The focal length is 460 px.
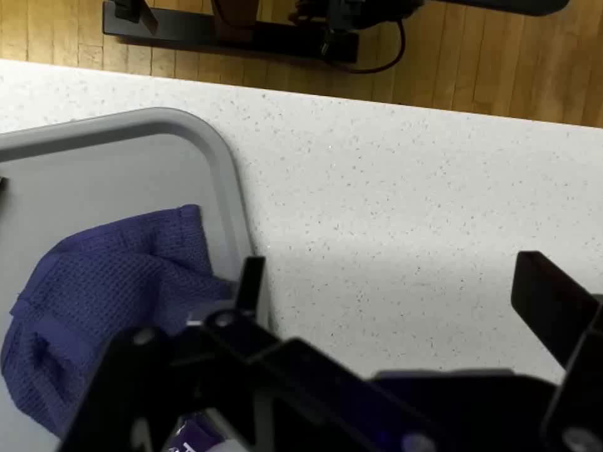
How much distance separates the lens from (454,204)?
1.380 feet

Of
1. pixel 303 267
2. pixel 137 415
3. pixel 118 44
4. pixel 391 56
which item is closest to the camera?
pixel 137 415

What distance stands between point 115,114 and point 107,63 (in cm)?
96.1

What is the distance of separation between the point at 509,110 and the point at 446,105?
198 mm

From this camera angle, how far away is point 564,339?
4.97 inches

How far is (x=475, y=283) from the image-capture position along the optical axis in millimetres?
439

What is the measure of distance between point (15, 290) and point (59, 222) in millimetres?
68

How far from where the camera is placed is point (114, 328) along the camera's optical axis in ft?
1.108

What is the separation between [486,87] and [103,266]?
126.7 centimetres

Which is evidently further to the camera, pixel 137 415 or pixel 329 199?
pixel 329 199

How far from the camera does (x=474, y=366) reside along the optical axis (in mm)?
455

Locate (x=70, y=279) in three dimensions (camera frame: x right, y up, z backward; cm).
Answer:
(-16.9, -3.9, -33.7)

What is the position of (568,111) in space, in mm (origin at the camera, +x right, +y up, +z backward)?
(802, 344, -1367)

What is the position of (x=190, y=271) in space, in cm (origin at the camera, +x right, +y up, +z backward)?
(-9.1, -3.7, -37.6)

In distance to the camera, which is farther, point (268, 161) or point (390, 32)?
point (390, 32)

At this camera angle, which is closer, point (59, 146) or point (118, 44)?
point (59, 146)

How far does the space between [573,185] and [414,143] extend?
0.537ft

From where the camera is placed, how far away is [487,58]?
130.2 centimetres

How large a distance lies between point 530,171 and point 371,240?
0.534 feet

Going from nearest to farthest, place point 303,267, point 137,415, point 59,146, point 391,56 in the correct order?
point 137,415
point 59,146
point 303,267
point 391,56

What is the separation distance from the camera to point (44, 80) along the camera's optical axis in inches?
14.01

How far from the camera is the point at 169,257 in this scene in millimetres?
384

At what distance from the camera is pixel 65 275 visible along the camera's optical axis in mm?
336
